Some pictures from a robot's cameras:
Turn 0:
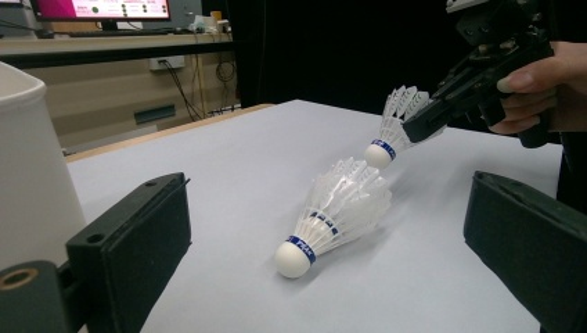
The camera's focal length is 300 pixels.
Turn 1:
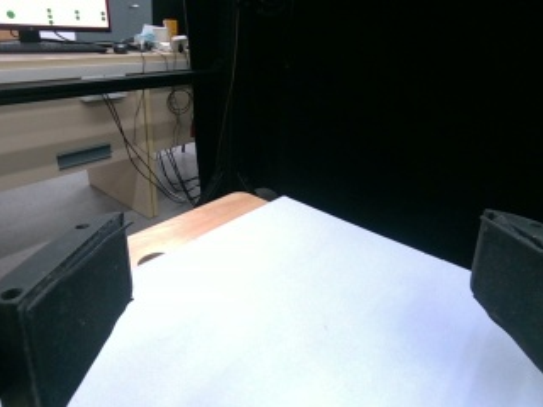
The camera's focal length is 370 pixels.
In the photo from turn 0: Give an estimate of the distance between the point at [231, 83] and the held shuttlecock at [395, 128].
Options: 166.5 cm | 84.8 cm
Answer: 166.5 cm
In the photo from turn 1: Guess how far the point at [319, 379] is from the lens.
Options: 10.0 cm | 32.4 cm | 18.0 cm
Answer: 32.4 cm
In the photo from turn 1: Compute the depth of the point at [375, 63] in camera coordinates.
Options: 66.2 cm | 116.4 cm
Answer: 116.4 cm
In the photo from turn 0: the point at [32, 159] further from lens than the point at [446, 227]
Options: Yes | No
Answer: No
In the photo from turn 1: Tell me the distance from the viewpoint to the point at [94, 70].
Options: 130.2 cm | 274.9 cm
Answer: 130.2 cm
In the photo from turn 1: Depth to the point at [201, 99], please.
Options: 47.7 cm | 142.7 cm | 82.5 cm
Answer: 142.7 cm
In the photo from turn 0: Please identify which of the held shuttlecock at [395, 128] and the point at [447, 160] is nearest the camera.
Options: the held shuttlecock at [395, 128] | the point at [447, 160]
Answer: the held shuttlecock at [395, 128]
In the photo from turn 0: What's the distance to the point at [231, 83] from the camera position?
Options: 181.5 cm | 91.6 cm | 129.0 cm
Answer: 181.5 cm
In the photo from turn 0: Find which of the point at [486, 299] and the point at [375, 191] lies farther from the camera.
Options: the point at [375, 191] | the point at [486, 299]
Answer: the point at [375, 191]
